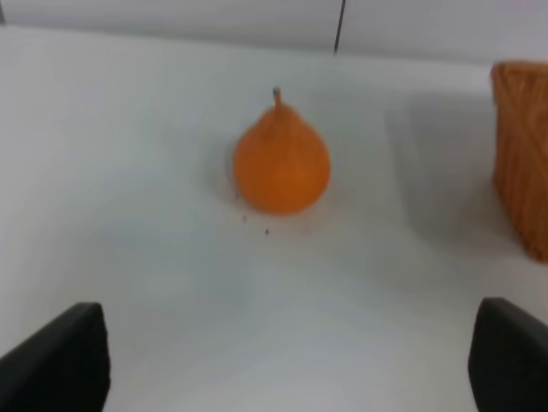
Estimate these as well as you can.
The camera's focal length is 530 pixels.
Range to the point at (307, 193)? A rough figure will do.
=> 43 centimetres
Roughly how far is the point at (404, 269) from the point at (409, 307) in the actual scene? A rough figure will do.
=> 4 centimetres
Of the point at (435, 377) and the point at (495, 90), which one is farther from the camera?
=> the point at (495, 90)
